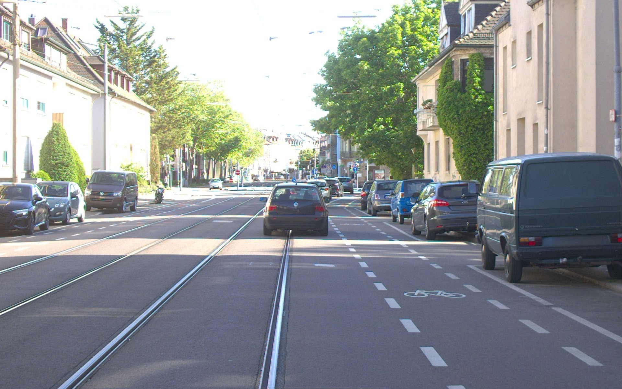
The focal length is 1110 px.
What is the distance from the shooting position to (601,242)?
15620mm

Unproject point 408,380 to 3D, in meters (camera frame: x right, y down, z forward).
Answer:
(0.77, 1.46, 8.59)

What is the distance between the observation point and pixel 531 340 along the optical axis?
1096 centimetres

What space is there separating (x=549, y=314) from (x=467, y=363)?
4.03 m

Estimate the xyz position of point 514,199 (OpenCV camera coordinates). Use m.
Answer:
(3.14, 0.14, 16.96)

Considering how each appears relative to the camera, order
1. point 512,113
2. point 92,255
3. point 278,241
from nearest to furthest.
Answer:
point 92,255
point 278,241
point 512,113

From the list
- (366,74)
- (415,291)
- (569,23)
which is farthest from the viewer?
(366,74)

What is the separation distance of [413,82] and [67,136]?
21.3m

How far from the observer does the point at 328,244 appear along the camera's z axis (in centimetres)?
2588

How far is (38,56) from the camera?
177 ft

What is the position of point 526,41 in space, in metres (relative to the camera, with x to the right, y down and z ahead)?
(6.74, -4.61, 34.43)

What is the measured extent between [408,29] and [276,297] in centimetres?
5018

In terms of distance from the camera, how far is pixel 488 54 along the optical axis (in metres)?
45.2

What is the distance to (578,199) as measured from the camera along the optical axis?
622 inches

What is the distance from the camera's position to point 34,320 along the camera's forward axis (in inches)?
467

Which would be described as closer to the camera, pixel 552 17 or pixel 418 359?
pixel 418 359

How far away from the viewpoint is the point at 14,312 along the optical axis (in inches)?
497

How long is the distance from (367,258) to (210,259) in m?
3.08

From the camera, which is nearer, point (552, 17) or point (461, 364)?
point (461, 364)

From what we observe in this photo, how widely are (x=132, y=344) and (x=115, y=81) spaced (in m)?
66.7

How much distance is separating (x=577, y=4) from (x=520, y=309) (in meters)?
17.7

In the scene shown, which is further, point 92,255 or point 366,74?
point 366,74

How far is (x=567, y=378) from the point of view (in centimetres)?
886
